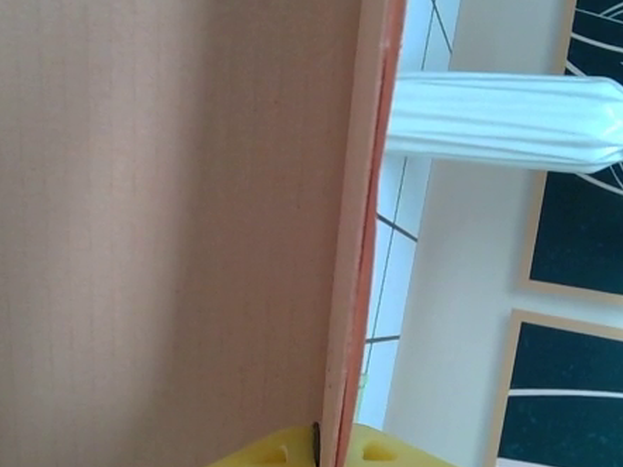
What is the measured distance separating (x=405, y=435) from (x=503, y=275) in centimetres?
19.7

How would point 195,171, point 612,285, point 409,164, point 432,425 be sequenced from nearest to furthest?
point 195,171 → point 409,164 → point 612,285 → point 432,425

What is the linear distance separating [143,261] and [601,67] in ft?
1.953

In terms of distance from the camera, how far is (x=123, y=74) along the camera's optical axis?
0.094 metres

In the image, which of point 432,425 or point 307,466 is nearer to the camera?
point 307,466

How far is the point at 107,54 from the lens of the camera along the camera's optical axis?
0.309ft

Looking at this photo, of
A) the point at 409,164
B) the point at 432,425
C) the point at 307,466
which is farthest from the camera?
the point at 432,425

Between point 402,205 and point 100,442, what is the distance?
1.355ft

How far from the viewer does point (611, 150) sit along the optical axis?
33.0cm

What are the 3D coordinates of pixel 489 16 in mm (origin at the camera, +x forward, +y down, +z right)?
(614, -237, 195)

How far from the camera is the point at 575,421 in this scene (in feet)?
1.735

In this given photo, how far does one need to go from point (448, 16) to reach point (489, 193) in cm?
18.3

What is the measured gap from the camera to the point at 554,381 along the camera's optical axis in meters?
0.541

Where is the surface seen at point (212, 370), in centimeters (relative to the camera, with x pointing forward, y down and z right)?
(10.2, 2.5, -1.8)

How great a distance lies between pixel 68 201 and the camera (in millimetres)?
100

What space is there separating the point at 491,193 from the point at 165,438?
1.756ft

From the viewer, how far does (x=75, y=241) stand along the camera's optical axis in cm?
10.2

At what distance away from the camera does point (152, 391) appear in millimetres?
105

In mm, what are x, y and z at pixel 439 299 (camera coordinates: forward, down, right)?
(592, 71, 136)

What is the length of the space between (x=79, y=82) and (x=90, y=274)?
0.034 m

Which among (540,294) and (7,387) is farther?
(540,294)

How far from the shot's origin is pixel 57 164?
9.9 centimetres

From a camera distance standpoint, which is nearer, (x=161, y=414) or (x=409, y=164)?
(x=161, y=414)
